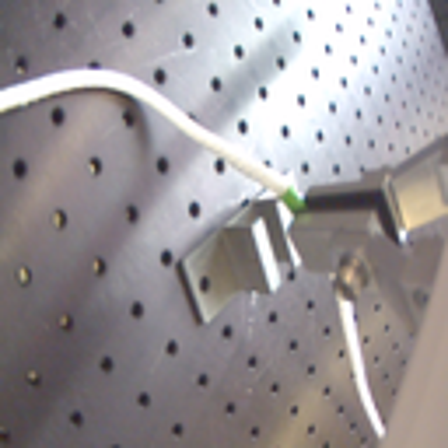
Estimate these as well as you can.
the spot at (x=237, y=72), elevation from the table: 0.0 cm.
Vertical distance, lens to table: 16.1 cm.
